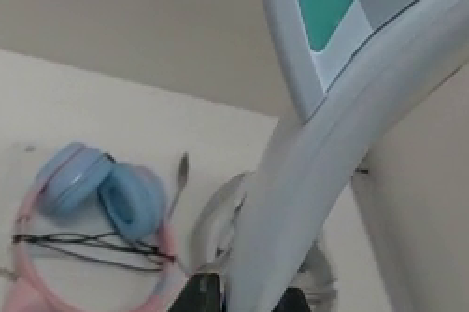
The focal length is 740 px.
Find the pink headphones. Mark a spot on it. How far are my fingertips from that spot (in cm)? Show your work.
Where the fingertips would meet: pixel (248, 294), depth ≈ 14.9 cm
Pink headphones: pixel (81, 172), depth ≈ 76.2 cm
Ahead = object depth - fingertip depth = 76.2 - 14.9 = 61.3 cm
Right of the fingertips ≈ -19.8 cm
Down from the fingertips ≈ -5.8 cm
Distance = √(ahead² + right² + down²) = √(61.3² + (-19.8)² + (-5.8)²) = 64.7 cm
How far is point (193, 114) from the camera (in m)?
1.03
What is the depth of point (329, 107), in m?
0.11
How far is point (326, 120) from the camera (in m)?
0.11
